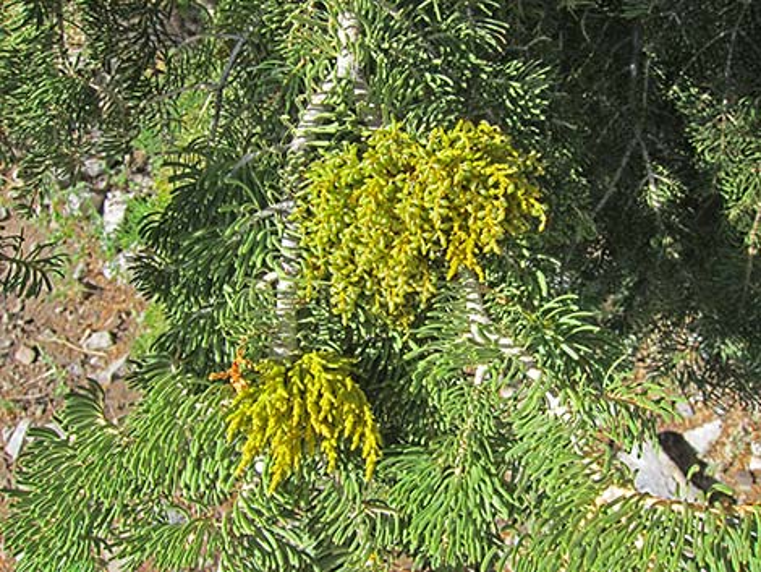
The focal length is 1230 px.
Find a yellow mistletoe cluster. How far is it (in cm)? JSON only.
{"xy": [412, 213], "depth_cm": 67.5}
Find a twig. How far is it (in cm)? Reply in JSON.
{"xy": [224, 85], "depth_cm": 81.9}
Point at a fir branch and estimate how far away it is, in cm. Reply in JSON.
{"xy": [295, 179], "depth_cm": 73.3}
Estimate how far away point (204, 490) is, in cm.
72.2
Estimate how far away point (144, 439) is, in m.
0.72
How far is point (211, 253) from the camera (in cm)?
73.2
